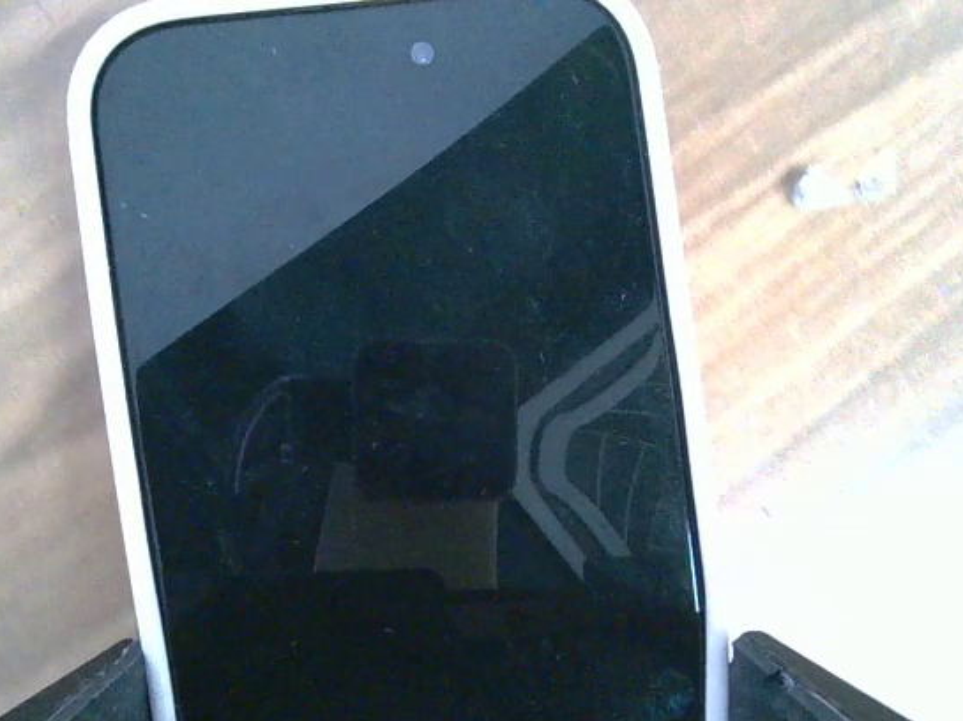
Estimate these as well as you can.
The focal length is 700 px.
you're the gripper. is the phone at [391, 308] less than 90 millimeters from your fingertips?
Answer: yep
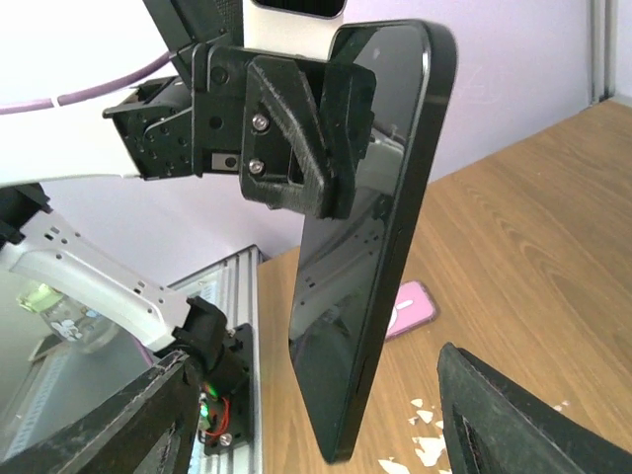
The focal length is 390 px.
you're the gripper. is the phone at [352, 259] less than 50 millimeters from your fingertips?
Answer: yep
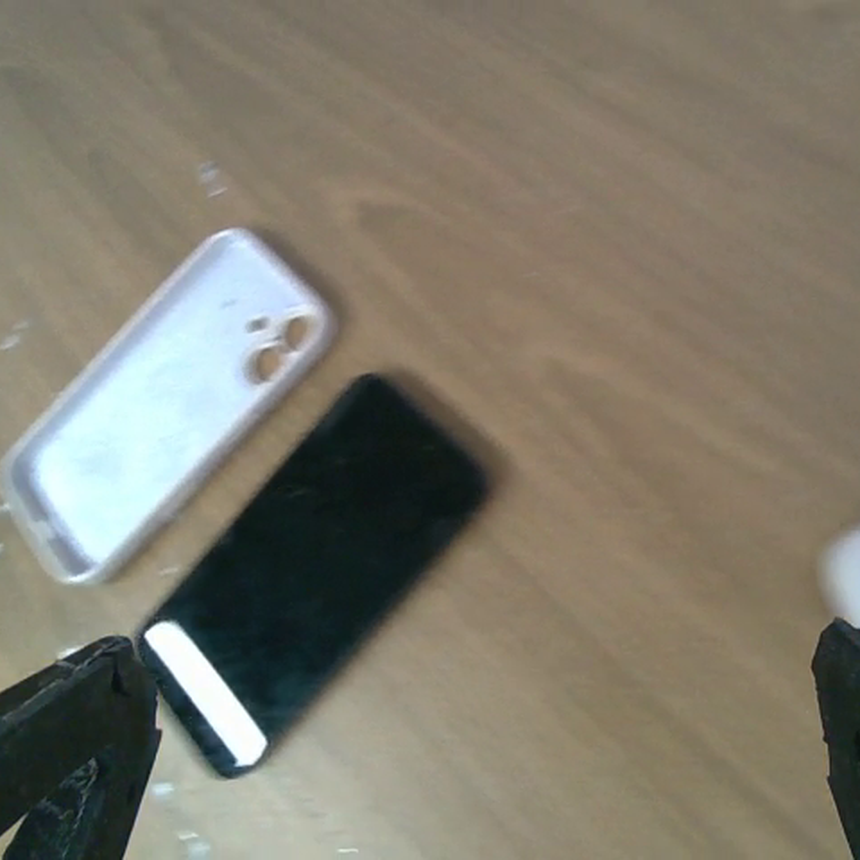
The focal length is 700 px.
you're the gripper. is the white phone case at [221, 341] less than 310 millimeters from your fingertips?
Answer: yep
